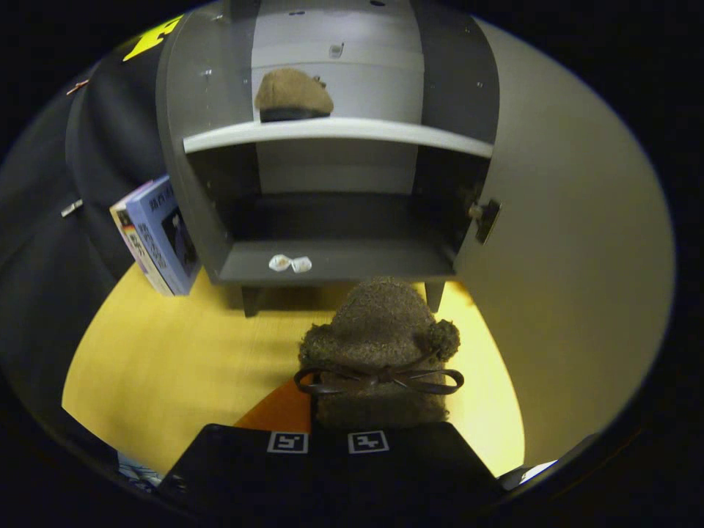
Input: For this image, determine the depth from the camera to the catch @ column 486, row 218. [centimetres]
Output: 24.7 centimetres.
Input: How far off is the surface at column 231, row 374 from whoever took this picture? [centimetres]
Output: 27.2 centimetres.
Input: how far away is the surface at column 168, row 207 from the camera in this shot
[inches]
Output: 12.0 inches.
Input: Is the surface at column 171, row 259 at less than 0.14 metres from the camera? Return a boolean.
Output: False
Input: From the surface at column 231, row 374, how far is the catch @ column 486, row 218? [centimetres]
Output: 40.3 centimetres.
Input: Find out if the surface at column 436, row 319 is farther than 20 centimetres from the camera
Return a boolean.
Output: True
